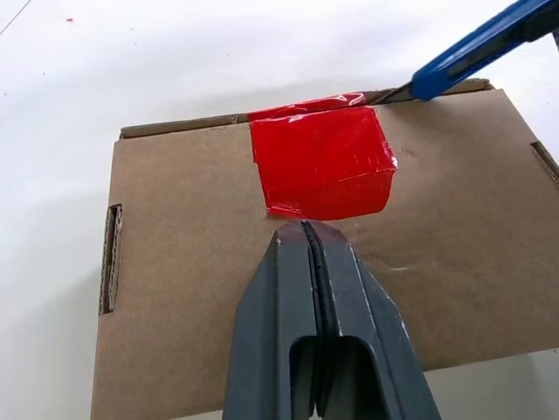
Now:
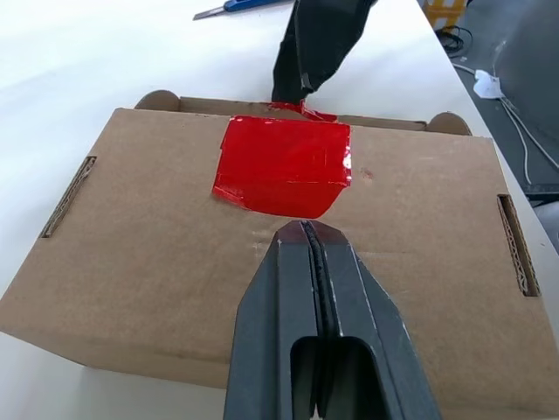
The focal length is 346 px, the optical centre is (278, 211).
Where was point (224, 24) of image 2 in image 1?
out of view
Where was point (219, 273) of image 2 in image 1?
hidden
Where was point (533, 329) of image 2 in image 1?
out of view
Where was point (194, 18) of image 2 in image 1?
out of view
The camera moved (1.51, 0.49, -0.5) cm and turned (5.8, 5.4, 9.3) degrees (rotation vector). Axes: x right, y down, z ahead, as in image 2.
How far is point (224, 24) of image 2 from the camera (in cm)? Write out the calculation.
Same point in image 1: out of view, so can't triangulate
Depth by eye ~ 31.7 cm
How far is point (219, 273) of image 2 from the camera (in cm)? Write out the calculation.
Same point in image 1: hidden, so can't triangulate
Depth by eye ~ 10.5 cm
